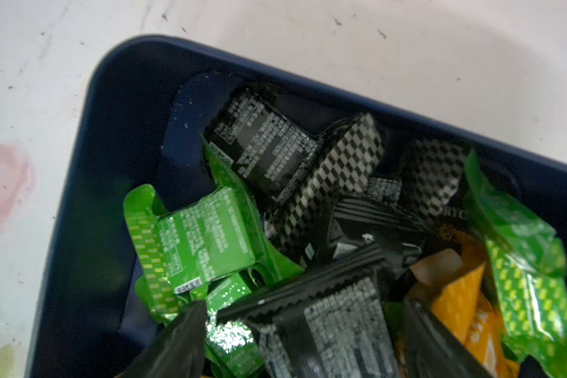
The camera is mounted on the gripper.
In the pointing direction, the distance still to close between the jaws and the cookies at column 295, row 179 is 4 cm.
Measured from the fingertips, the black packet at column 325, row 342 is 1 cm away.
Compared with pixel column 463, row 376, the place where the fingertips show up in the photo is higher.
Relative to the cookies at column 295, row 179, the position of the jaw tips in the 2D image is lower.
